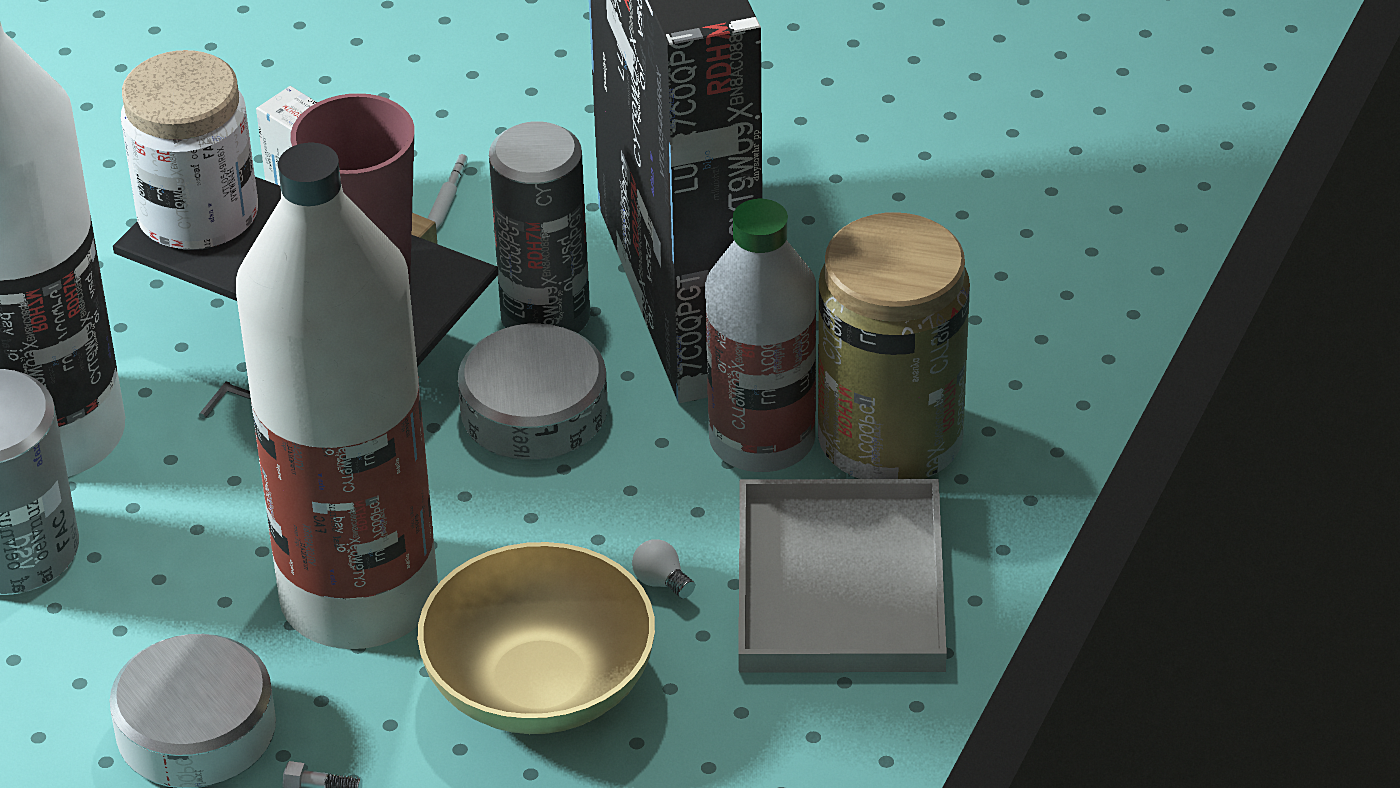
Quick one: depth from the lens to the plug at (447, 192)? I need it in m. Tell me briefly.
Looks like 2.32 m.
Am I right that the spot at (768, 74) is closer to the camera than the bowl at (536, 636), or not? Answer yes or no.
No.
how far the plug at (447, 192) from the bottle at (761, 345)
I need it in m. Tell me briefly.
Looks like 0.31 m.
